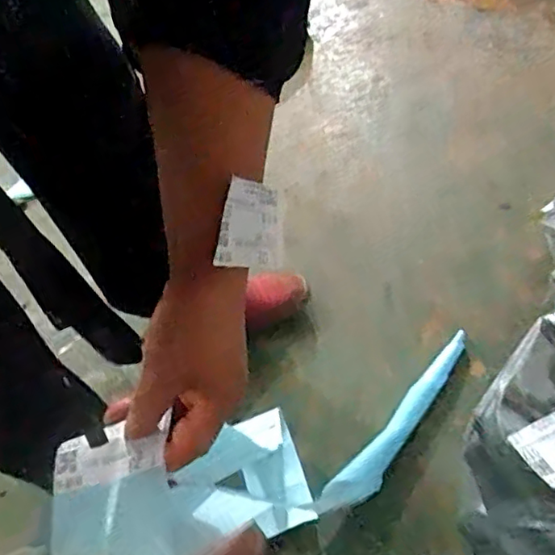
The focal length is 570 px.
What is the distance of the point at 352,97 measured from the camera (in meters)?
1.181

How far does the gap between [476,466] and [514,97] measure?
87.4 cm

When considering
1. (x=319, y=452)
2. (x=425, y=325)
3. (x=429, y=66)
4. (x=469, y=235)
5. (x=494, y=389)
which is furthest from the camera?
(x=429, y=66)

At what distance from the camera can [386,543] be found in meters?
0.627

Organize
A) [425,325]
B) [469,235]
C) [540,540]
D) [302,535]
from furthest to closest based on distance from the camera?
[469,235] > [425,325] > [302,535] > [540,540]

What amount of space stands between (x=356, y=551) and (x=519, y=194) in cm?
58.6

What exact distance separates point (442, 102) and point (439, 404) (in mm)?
709

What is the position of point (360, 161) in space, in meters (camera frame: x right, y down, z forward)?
(0.159, -0.220, 1.084)

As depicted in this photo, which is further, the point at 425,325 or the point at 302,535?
the point at 425,325

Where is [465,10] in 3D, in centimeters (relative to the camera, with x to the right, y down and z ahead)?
(43.9, -62.4, 133.3)

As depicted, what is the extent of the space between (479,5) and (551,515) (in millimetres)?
1248

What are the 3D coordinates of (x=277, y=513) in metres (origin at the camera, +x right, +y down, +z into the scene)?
(0.000, 0.272, 0.657)

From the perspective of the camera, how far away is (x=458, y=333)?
0.753 m

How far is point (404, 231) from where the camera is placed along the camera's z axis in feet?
3.132

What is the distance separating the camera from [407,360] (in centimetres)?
78.8

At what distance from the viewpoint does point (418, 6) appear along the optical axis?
1.437m

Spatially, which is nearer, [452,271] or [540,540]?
[540,540]

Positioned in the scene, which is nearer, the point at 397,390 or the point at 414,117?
the point at 397,390

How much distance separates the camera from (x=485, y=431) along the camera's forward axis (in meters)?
0.452

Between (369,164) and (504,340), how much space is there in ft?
1.524

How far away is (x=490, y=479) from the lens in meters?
0.433

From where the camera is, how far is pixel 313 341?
0.840 metres

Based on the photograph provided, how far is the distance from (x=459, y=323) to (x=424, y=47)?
77.8cm
